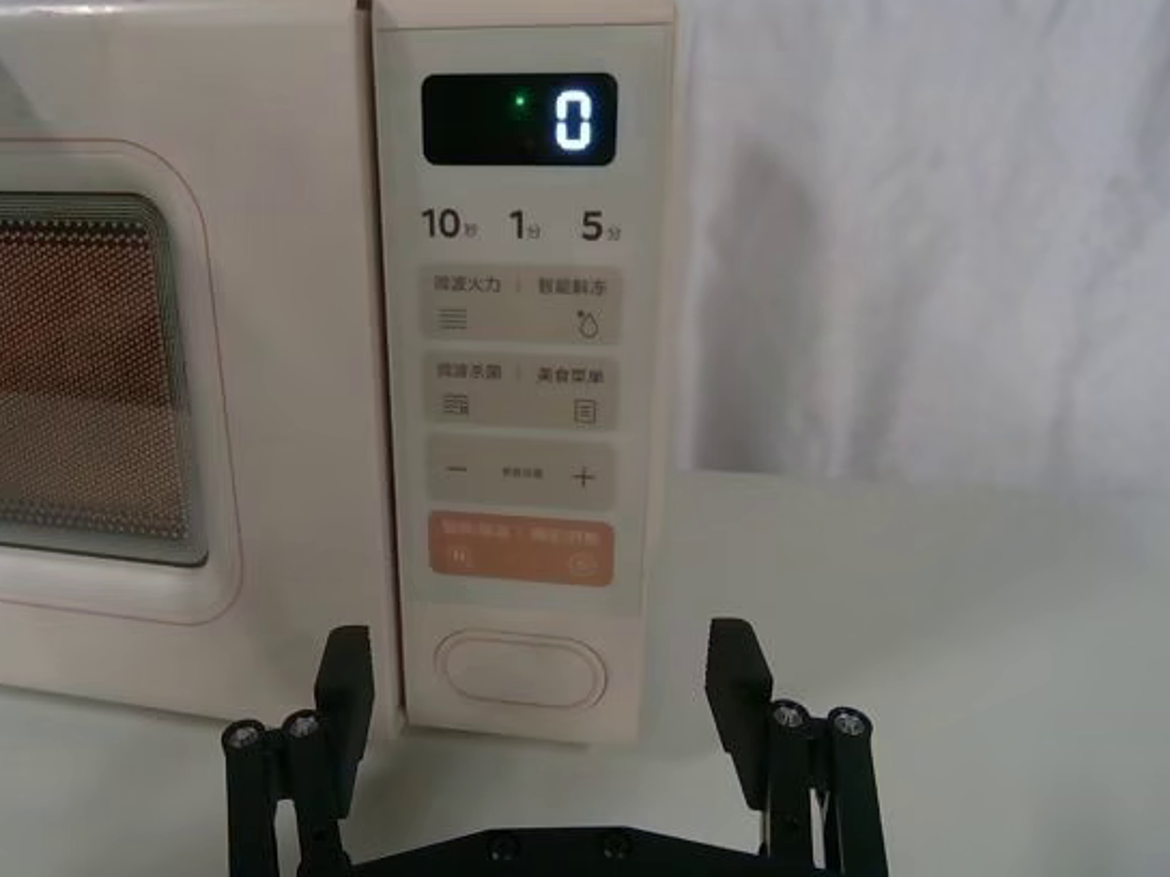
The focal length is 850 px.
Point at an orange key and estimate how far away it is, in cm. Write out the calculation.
Location: (521, 551)
Edge pixels: (428, 541), (613, 555)
Span in the image = √((613 - 428)² + (555 - 541)²) = 186 px
Physical span ≈ 5.9 cm
Depth = focal length × physical span / span in the image = 850 × 5.9 / 186 = 27.0 cm
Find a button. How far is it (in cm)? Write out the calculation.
Location: (512, 671)
Edge pixels: (434, 662), (605, 677)
Span in the image = √((605 - 434)² + (677 - 662)²) = 172 px
Physical span ≈ 5.8 cm
Depth = focal length × physical span / span in the image = 850 × 5.8 / 172 = 28.7 cm
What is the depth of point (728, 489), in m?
0.50
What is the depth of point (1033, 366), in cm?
53.9
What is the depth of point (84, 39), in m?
0.24
